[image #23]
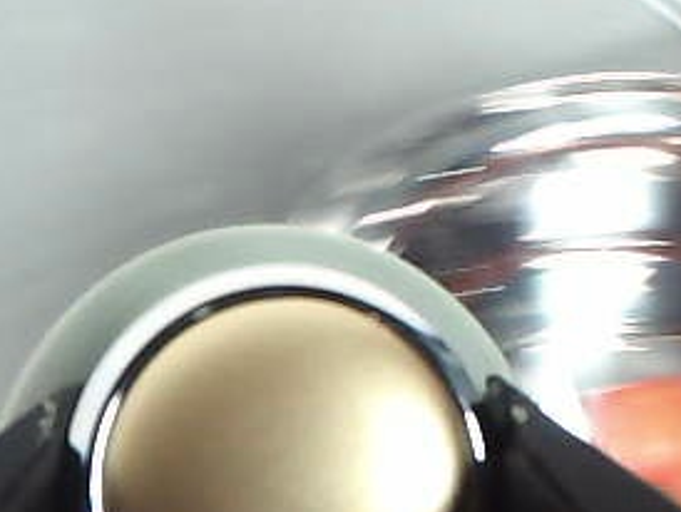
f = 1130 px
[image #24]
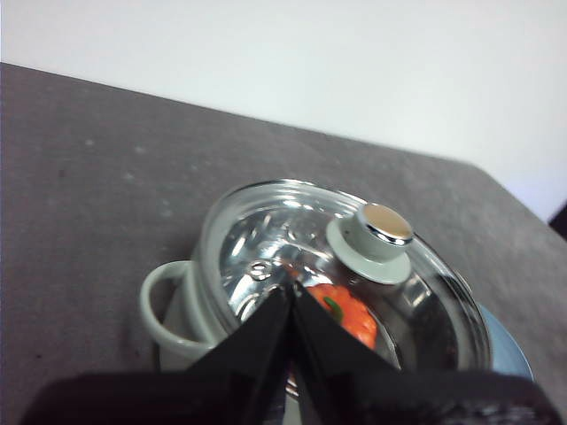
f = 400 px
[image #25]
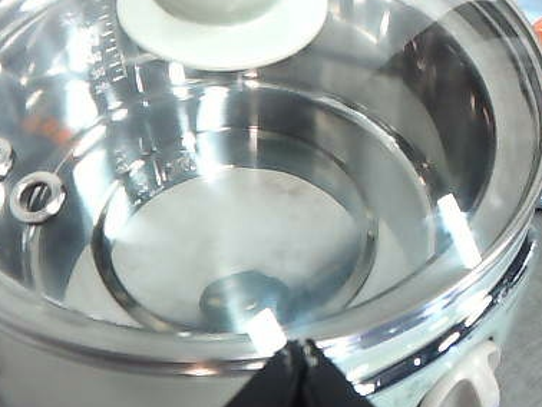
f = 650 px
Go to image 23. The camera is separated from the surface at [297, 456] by 4.3 inches.
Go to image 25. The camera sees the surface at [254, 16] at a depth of 8.1 inches.
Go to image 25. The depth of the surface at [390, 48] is 11.9 inches.
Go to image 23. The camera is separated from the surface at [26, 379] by 5.3 inches.
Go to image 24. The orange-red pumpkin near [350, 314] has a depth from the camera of 13.0 inches.
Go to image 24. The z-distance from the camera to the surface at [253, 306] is 14.4 inches.
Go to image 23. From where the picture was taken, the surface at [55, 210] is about 21.8 inches away.
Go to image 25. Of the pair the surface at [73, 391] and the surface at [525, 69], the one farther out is the surface at [525, 69].
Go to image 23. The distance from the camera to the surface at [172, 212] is 21.3 inches.
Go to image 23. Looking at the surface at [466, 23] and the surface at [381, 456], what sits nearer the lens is the surface at [381, 456].
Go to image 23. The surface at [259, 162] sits 21.4 inches from the camera.
